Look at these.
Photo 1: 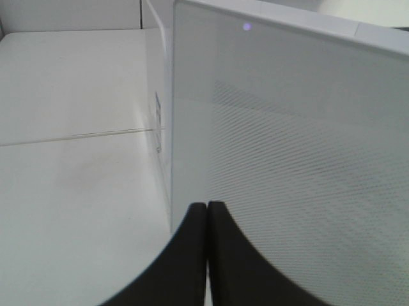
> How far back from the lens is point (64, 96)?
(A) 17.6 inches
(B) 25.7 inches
(B) 25.7 inches
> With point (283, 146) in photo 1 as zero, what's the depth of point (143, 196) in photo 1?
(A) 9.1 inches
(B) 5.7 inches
(A) 9.1 inches
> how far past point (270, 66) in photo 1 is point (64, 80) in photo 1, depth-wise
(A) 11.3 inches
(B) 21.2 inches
(B) 21.2 inches
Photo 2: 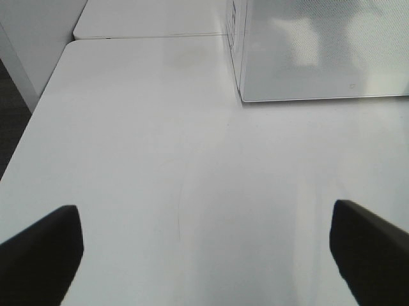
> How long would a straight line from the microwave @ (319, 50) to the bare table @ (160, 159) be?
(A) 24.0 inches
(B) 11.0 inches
(B) 11.0 inches
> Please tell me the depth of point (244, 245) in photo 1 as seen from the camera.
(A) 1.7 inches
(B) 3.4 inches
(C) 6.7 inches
(B) 3.4 inches
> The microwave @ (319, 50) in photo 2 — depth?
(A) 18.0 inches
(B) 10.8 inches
(A) 18.0 inches
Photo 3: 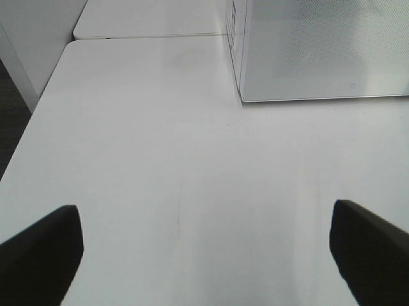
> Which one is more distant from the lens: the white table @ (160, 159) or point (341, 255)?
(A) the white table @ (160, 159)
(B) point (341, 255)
(A) the white table @ (160, 159)
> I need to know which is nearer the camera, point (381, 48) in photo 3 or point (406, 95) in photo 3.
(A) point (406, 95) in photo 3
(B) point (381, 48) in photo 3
(B) point (381, 48) in photo 3
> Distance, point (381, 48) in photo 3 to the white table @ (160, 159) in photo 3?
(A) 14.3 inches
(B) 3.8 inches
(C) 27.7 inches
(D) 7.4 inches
(A) 14.3 inches
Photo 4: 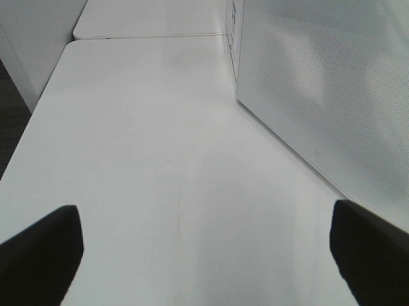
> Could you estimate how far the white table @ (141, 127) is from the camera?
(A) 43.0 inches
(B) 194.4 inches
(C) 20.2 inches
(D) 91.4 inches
(C) 20.2 inches
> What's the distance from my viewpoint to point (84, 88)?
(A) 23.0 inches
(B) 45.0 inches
(A) 23.0 inches
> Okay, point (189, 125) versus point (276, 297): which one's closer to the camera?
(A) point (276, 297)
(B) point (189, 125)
(A) point (276, 297)
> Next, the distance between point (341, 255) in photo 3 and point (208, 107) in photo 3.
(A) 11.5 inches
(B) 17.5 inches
(B) 17.5 inches
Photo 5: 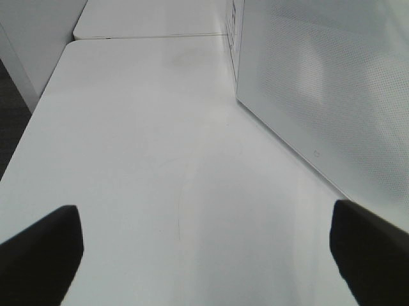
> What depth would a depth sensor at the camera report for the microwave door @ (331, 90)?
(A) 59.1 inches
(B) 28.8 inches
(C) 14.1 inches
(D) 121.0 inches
(C) 14.1 inches
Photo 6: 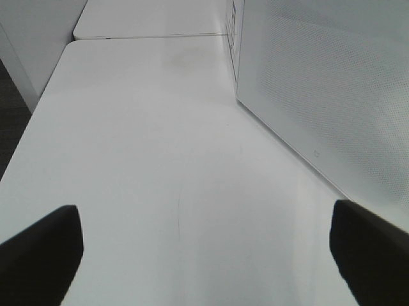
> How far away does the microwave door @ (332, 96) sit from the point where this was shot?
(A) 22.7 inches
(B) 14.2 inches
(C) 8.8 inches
(B) 14.2 inches
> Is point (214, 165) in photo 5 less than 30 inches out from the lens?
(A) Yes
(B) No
(A) Yes
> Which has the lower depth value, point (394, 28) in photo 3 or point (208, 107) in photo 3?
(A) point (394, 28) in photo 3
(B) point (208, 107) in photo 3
(A) point (394, 28) in photo 3
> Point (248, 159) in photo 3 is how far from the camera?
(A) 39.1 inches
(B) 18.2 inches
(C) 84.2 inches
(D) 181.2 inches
(B) 18.2 inches
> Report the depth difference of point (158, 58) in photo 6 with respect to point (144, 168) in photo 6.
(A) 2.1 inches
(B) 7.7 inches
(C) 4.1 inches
(B) 7.7 inches
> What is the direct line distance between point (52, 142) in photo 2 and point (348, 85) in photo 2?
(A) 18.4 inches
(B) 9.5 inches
(A) 18.4 inches
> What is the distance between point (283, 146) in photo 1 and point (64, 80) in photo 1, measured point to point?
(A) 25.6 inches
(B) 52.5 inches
(A) 25.6 inches
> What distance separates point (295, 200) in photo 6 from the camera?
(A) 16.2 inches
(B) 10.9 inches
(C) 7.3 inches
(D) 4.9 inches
(A) 16.2 inches
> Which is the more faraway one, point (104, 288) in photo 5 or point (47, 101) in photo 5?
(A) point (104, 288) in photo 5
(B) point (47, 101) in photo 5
(B) point (47, 101) in photo 5
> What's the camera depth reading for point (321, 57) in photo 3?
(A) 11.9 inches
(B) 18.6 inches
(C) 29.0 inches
(B) 18.6 inches
